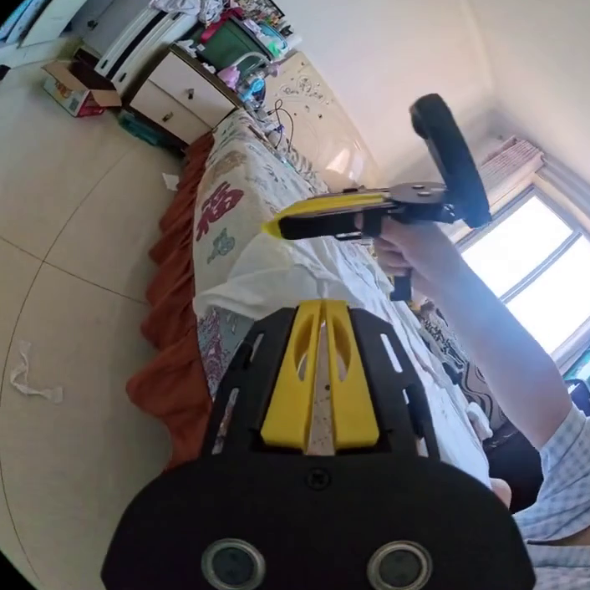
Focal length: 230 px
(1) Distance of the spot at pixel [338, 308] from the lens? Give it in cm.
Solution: 11.3
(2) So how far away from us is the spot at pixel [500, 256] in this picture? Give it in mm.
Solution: 1794
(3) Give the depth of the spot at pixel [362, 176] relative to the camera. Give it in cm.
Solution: 215.0
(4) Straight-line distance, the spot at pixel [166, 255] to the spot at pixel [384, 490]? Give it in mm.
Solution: 685
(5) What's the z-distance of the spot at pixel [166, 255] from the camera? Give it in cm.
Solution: 59.3
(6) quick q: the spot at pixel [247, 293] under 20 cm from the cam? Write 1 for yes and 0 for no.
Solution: 0
